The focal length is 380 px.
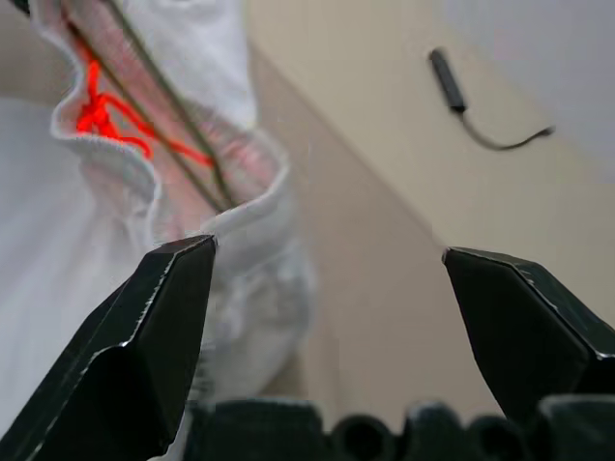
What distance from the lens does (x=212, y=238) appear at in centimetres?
10.2

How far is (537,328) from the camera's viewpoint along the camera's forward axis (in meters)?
0.07

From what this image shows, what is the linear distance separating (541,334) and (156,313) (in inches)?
2.59

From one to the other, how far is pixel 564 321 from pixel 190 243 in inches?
2.99

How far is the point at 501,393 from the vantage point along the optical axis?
3.01 inches

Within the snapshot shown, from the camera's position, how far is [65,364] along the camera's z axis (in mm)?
56

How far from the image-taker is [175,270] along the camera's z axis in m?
0.07

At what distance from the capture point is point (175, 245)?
86mm

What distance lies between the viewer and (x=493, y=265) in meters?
0.08

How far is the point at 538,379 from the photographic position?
6.7 cm

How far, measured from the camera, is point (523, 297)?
0.07 metres

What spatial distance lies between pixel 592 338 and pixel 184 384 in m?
0.07

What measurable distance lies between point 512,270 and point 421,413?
0.03m

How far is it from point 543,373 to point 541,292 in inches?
0.55

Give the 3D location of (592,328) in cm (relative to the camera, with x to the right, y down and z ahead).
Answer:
(4.6, 1.6, 6.1)

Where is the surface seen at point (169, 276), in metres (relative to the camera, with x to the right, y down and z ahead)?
(-0.025, 0.009, 0.070)

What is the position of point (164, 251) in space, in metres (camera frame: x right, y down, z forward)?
(-0.030, 0.004, 0.079)
